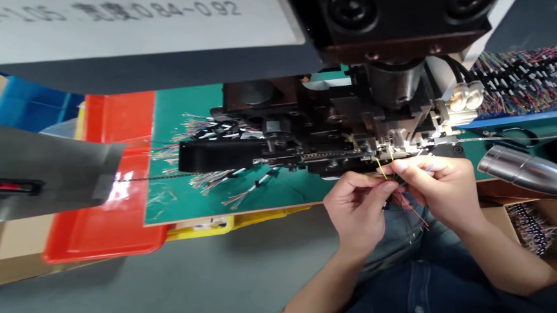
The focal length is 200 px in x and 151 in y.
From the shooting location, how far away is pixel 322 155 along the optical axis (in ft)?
0.759

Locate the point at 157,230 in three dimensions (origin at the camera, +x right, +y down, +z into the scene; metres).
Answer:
(-0.249, 0.229, 0.666)

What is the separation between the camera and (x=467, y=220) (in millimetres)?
153

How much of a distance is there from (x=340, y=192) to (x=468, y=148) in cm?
23.8

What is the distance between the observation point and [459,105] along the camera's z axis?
136 mm

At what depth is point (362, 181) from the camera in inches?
8.37

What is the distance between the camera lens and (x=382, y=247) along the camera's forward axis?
13.12 inches

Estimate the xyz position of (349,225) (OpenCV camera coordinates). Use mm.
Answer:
(71, 105, 226)

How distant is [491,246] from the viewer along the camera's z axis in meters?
0.161

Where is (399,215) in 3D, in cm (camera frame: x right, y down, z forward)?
(20.2, 14.8, 32.9)

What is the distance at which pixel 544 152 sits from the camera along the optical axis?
0.586 feet

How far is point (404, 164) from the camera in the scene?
0.175 meters

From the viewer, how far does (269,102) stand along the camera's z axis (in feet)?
0.476
